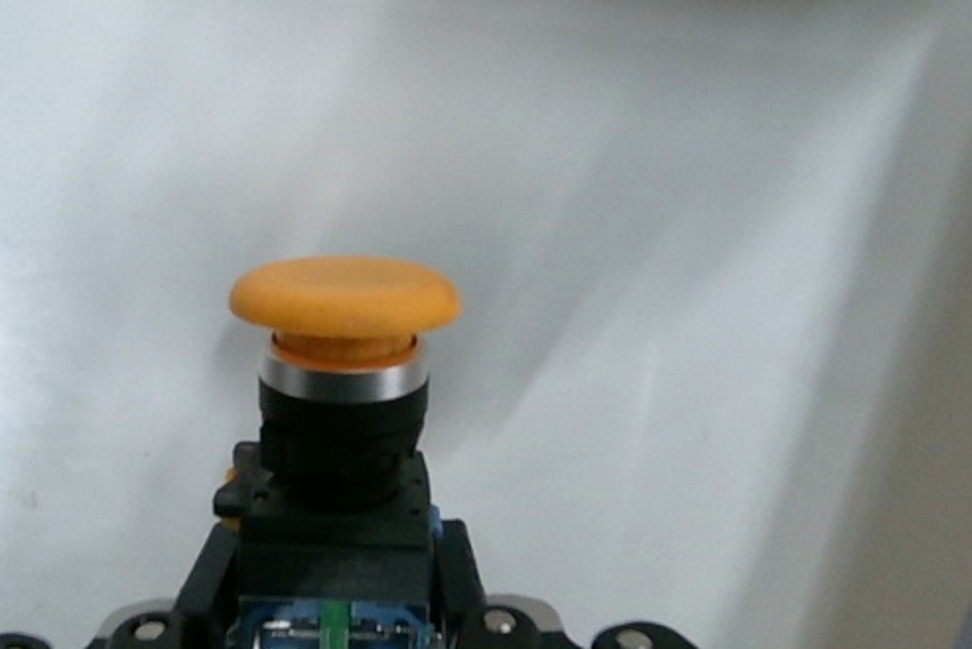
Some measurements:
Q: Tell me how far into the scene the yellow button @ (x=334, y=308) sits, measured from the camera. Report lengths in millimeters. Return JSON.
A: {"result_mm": 128}
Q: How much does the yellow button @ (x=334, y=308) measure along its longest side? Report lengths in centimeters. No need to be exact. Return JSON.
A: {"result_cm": 4}
